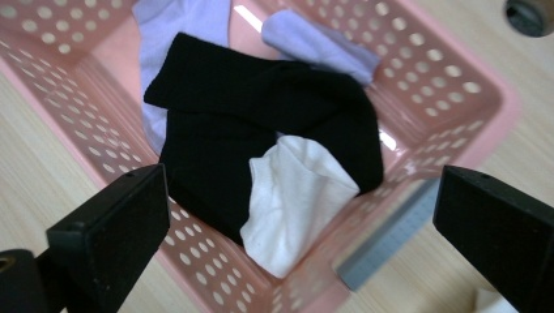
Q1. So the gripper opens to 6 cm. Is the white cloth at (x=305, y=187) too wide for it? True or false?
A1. true

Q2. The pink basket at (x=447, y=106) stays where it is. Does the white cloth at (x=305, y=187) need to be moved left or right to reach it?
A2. right

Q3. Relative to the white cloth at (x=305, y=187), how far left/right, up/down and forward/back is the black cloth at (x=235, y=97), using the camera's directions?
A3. left 5.0 cm, up 6.6 cm and forward 2.8 cm

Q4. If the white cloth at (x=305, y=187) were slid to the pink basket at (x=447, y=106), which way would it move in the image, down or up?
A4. up

